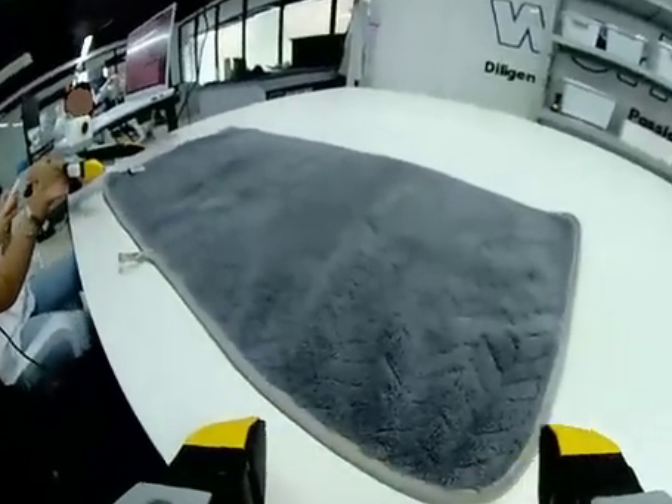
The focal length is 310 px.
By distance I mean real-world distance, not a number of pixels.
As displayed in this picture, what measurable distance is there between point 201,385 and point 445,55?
2989 millimetres

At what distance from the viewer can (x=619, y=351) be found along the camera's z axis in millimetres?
155

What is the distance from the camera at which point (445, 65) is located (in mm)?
2348

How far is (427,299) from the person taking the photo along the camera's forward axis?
21.1cm

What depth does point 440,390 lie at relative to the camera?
0.15m

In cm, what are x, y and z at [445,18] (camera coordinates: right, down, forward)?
(81.9, -211.3, 208.7)

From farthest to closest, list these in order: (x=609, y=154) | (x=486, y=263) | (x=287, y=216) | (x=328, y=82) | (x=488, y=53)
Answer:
(x=328, y=82), (x=488, y=53), (x=609, y=154), (x=287, y=216), (x=486, y=263)

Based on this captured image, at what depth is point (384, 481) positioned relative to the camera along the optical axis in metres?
0.12

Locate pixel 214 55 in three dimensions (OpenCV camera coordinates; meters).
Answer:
(-2.572, -3.876, 4.984)

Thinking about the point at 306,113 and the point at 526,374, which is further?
the point at 306,113

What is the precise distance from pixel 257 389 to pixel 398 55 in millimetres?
3072

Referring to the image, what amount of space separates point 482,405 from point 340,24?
14.448 ft

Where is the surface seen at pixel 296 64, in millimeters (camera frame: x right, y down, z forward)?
(-686, -2673, 3890)

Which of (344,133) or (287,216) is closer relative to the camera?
(287,216)

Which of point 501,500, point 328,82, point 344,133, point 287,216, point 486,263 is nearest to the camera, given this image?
point 501,500

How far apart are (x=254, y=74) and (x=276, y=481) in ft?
9.69

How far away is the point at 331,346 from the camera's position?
18.5 cm

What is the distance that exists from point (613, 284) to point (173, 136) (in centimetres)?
95.9

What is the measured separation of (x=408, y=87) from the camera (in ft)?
8.63

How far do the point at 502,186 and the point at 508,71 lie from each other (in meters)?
2.51

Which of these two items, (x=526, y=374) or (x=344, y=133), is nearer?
(x=526, y=374)

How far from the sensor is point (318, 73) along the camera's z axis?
8.351 feet

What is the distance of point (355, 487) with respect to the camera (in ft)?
0.39
